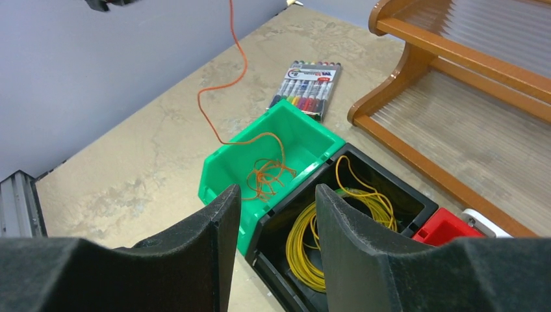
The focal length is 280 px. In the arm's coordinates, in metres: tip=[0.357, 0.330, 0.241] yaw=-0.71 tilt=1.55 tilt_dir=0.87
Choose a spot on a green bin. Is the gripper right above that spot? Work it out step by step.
Green bin: pixel (310, 142)
Going straight down, the gripper lands at: (325, 290)
Error right in the picture ≈ 0.001 m
Error up in the picture ≈ 0.189 m
Picture right, in the arm's axes = (cos(yaw), sin(yaw)) = (cos(-0.71), sin(-0.71)) = (0.758, -0.652)
Picture up, in the arm's axes = (-sin(yaw), cos(yaw)) = (0.652, 0.758)
Move = error right · picture right + error up · picture up = 0.001 · (0.758, -0.652) + 0.189 · (0.652, 0.758) = (0.124, 0.143) m
Goal = tip + move = (0.357, 0.330) + (0.124, 0.143) = (0.481, 0.473) m
Distance to move = √(0.124² + 0.143²) = 0.189 m
Lined up (within 0.02 m)? 0.189 ≥ 0.02, so no
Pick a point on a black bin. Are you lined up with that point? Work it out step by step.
Black bin: pixel (414, 207)
Going straight down, the gripper lands at: (325, 290)
Error right in the picture ≈ 0.104 m
Error up in the picture ≈ 0.059 m
Picture right, in the arm's axes = (cos(yaw), sin(yaw)) = (cos(-0.71), sin(-0.71)) = (0.758, -0.652)
Picture up, in the arm's axes = (-sin(yaw), cos(yaw)) = (0.652, 0.758)
Move = error right · picture right + error up · picture up = 0.104 · (0.758, -0.652) + 0.059 · (0.652, 0.758) = (0.117, -0.023) m
Goal = tip + move = (0.357, 0.330) + (0.117, -0.023) = (0.474, 0.307) m
Distance to move = √(0.117² + (-0.023)²) = 0.119 m
Lined up (within 0.02 m)? 0.119 ≥ 0.02, so no
